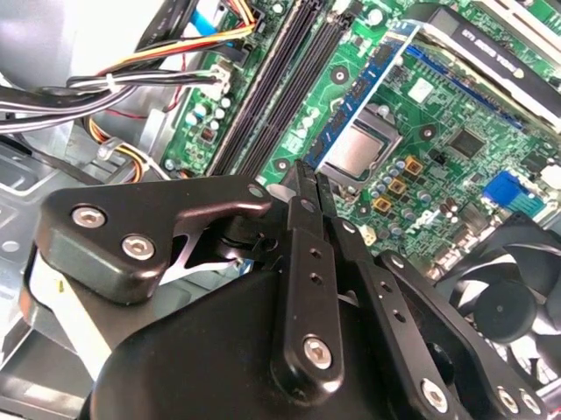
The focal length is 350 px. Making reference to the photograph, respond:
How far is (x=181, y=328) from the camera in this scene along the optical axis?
0.213ft

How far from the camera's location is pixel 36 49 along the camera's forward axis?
242 mm

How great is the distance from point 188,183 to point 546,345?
0.633ft

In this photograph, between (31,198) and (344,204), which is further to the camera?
(344,204)

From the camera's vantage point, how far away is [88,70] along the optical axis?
9.74 inches

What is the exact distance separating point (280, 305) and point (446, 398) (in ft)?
0.125

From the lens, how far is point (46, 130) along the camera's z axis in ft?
0.681

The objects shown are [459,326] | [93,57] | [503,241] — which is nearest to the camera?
[459,326]

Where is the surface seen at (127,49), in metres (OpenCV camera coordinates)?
(-0.105, -0.110, 0.239)

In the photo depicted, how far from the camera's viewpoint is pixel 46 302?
79mm

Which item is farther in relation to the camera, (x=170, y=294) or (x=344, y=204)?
(x=170, y=294)

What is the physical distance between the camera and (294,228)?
4.05 inches

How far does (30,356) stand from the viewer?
21.8 cm

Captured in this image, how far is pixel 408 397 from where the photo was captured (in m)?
0.065

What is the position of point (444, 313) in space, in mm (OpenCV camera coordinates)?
(51, 33, 106)

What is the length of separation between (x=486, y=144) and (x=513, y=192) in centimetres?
3.8

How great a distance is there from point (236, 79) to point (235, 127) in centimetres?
3.1

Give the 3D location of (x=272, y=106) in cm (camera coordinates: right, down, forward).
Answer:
(-0.5, -6.9, 23.9)

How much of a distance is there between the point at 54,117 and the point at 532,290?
277mm

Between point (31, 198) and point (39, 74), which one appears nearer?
point (31, 198)

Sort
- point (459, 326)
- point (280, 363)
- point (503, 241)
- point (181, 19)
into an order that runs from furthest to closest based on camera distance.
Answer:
point (503, 241)
point (181, 19)
point (459, 326)
point (280, 363)

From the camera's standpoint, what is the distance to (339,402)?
2.56 inches
